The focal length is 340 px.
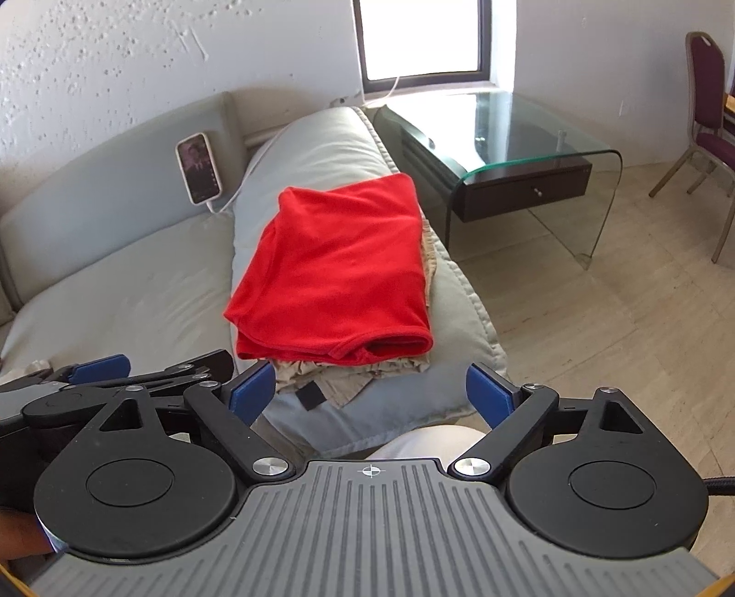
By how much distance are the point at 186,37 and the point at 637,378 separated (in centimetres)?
144.7

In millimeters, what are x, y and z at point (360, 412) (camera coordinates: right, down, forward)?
(-18, 131, 353)

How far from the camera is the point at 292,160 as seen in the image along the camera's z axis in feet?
2.037

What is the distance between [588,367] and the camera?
0.747m

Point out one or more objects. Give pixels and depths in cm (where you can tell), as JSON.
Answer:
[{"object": "beige garment", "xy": [340, 374], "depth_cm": 34.4}, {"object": "glass side table", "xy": [519, 152]}]

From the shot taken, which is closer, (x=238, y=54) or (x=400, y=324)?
(x=400, y=324)

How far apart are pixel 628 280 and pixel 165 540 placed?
1.231 metres

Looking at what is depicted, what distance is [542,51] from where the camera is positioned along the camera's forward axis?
0.833 metres

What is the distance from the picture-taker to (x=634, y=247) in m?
1.000

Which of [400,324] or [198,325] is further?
[198,325]

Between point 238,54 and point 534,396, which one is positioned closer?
point 534,396

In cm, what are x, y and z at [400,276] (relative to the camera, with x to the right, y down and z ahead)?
(2.3, -1.4, 33.6)

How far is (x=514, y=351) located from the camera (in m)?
0.809

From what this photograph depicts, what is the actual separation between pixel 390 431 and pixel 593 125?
1.425 meters

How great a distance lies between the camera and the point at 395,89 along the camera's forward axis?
0.922m

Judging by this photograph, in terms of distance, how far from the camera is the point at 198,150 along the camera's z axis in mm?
660

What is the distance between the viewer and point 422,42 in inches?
34.03

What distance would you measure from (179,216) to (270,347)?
57.7 cm
